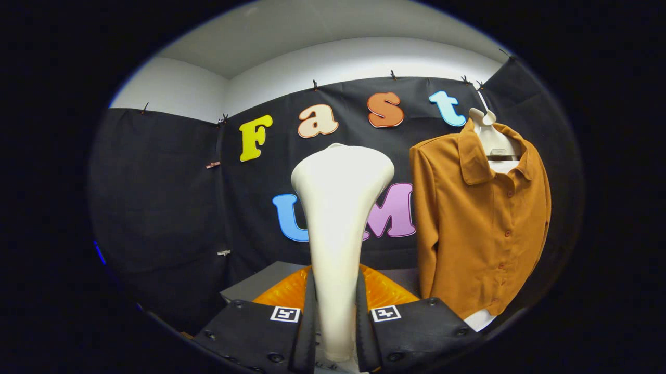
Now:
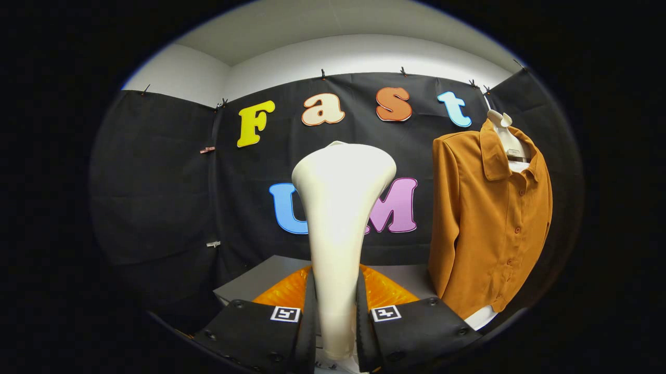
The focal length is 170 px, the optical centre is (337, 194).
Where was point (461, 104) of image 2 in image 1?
[454, 102]
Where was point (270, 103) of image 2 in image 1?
[268, 117]
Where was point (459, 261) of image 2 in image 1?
[440, 267]
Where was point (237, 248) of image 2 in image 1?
[245, 256]
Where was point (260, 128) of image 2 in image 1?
[260, 142]
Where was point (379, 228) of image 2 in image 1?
[378, 234]
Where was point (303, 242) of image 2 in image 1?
[306, 249]
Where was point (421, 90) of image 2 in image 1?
[412, 93]
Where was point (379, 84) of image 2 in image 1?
[370, 91]
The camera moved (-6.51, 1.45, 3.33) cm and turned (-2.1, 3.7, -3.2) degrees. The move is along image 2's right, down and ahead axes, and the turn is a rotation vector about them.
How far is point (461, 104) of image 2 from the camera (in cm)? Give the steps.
Same point in image 1: (454, 102)
Lens distortion: too large to triangulate
Depth ≈ 68.0 cm
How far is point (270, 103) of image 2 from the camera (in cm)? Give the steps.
Same point in image 1: (268, 117)
Lens distortion: too large to triangulate
Depth ≈ 85.5 cm
